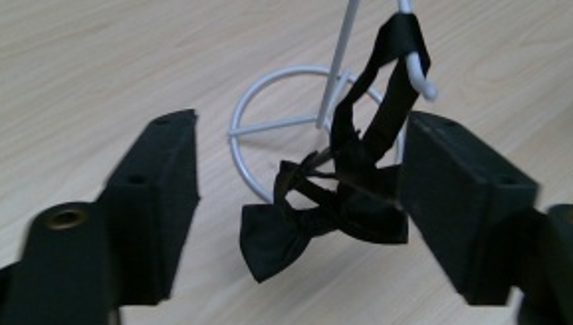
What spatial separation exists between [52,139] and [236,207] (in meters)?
0.151

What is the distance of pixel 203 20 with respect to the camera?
0.390m

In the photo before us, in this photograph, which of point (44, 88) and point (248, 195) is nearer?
point (248, 195)

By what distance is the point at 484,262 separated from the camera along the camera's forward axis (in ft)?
0.269

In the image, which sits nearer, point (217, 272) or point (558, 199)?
point (217, 272)

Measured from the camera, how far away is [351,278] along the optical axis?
0.976ft

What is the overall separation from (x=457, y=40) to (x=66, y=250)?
0.421 metres

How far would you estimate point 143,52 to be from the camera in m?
0.367

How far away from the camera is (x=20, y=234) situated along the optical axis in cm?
28.6

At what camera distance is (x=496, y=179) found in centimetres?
7.9

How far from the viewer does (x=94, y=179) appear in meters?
0.310

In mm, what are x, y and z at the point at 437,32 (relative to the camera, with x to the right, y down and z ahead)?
(145, -126, 414)

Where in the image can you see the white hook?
(417, 78)

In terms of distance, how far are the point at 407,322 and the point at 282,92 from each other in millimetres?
198

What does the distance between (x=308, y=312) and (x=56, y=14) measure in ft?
1.092

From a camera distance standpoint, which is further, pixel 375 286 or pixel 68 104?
pixel 68 104

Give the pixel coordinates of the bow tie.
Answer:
[298, 224]

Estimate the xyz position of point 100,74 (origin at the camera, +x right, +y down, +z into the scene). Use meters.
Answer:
(-0.156, -0.074, 0.352)

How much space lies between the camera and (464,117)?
1.219 ft
